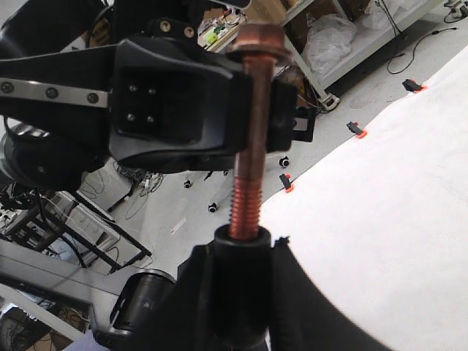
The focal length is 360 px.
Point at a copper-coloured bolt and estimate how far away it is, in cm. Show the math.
Location: (252, 131)
Edges: (257, 235), (260, 24)
Size in the image = sqrt((260 - 257)**2 + (235 - 24)**2) = 211 px
Physical size ~ 6.0 cm
Distance from the camera = focal length * physical size / size in the image = 360 * 6.0 / 211 = 10.2 cm
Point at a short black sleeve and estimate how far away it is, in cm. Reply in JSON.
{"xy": [241, 293], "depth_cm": 10.2}
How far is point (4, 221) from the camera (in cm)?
219.7
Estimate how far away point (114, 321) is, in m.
0.43
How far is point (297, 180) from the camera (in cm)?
71.5
